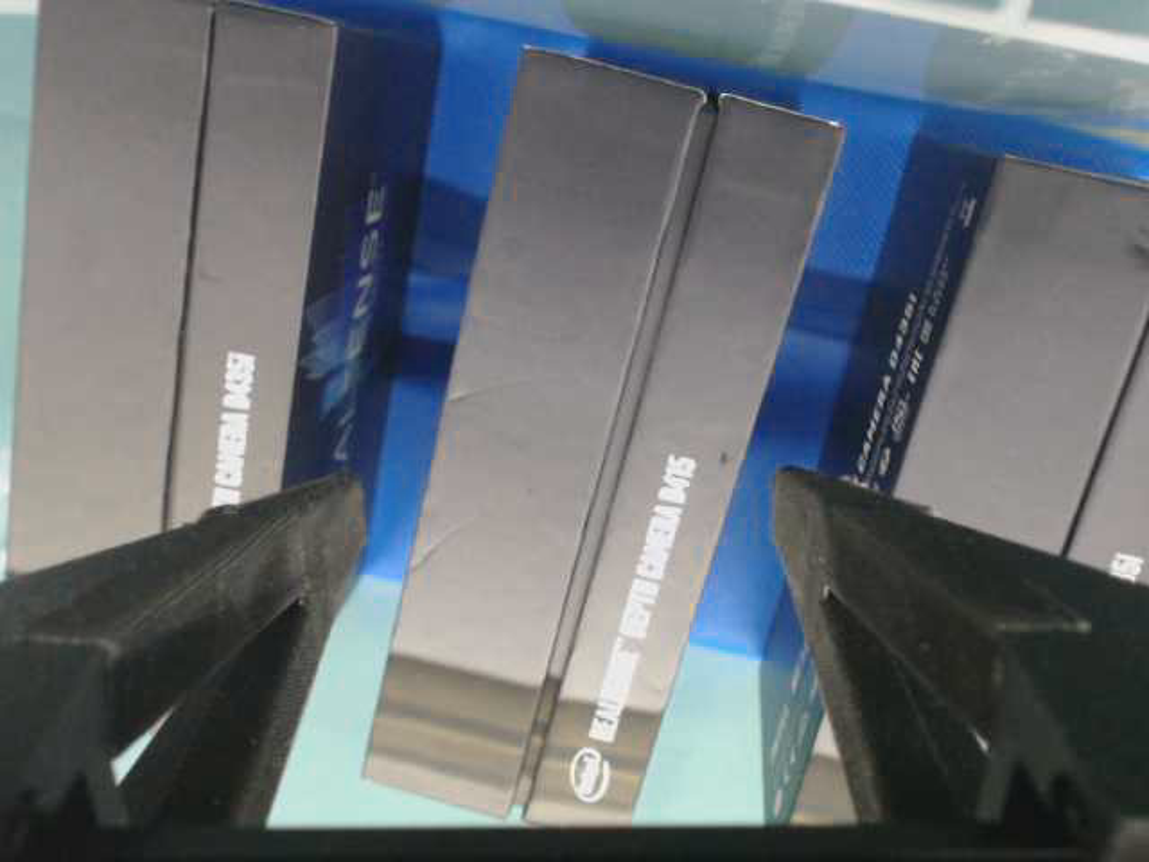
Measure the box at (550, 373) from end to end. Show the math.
True size: about 14.0 cm
Endpoints: (450, 801), (621, 72)
Size in pixels = sqrt((621 - 450)^2 + (801 - 72)^2) = 749 px
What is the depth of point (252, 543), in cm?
12.2
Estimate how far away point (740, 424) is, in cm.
20.1
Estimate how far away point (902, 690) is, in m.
0.125
